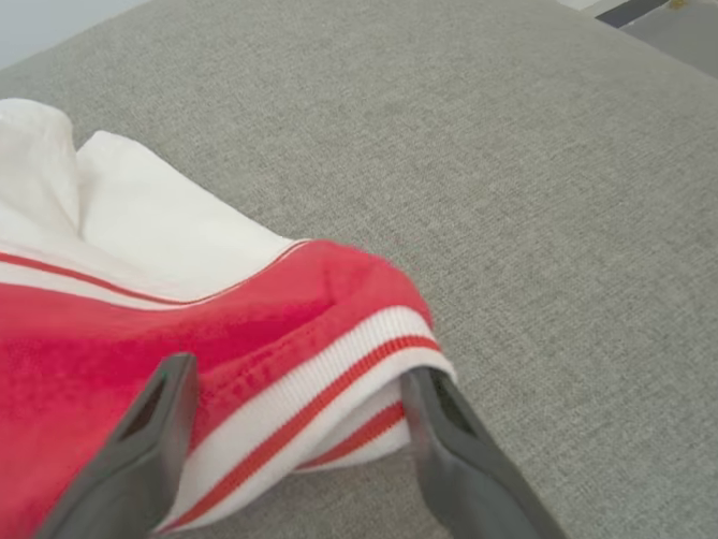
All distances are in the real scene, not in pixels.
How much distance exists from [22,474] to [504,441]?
11.8 centimetres

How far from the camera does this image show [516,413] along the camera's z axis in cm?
14.0

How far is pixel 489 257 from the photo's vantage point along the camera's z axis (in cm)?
17.2

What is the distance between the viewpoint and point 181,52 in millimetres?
277

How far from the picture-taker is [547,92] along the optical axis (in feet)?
0.737

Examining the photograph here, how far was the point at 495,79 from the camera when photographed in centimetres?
23.3

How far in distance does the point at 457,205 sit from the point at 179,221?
0.315 feet

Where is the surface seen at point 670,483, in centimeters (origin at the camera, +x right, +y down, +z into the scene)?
(7.7, 5.3, 12.8)

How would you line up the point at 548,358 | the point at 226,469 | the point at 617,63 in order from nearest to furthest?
the point at 226,469, the point at 548,358, the point at 617,63

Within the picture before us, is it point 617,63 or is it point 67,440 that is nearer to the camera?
point 67,440

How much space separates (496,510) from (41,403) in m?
0.107

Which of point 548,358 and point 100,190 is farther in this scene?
point 100,190

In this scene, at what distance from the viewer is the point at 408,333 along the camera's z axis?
11.1cm

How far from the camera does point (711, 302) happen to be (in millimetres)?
160

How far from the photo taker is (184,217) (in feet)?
0.611

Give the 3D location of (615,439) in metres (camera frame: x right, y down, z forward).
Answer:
(0.066, 0.044, 0.135)
